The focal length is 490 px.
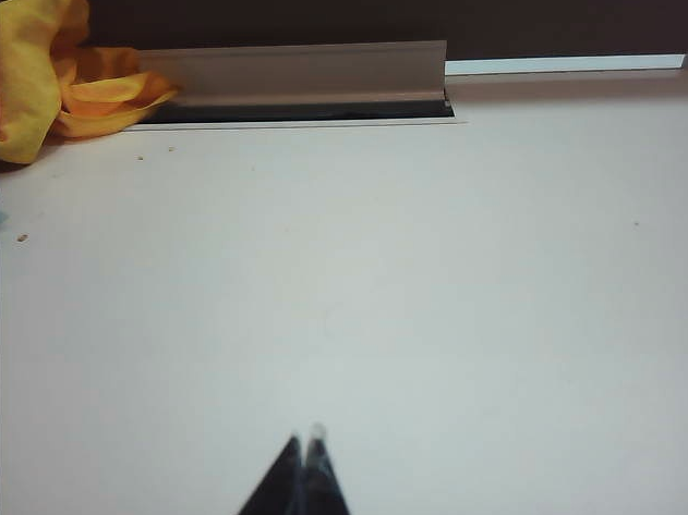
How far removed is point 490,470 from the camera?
0.21 metres

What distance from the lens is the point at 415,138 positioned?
494mm

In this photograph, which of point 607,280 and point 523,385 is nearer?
point 523,385

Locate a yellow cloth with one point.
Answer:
[44,78]

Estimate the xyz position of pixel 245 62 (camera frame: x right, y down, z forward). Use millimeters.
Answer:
(-116, -231, 591)

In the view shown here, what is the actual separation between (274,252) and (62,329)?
0.454ft

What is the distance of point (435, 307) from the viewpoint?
29.9cm

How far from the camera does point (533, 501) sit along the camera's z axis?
0.666ft

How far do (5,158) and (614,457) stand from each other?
0.54 m

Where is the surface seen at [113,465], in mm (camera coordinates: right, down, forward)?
(-105, 95, 228)

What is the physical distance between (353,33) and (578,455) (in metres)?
0.53

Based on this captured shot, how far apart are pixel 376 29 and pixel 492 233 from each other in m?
0.35

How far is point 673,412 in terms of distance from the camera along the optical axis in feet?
0.76

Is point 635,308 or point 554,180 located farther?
point 554,180

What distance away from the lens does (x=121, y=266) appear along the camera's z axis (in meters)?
0.35

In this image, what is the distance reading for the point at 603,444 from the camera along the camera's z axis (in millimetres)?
221

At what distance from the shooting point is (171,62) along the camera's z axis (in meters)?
0.59

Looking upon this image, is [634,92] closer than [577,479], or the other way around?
[577,479]
